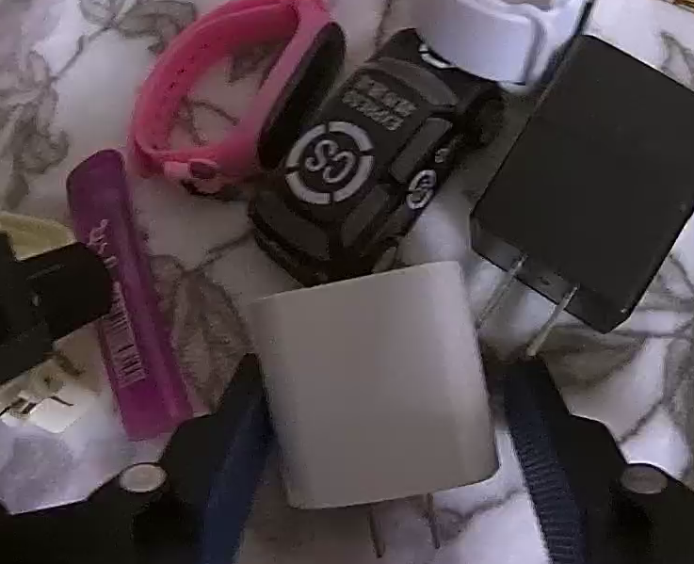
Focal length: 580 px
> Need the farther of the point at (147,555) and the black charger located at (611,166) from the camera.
black charger located at (611,166)
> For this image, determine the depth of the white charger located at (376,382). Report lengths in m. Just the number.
0.102
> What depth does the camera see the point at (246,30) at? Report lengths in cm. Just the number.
15.6
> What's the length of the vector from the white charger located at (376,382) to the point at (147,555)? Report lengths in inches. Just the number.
2.0
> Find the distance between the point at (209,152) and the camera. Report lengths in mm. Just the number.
136
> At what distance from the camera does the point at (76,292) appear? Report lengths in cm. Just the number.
12.0
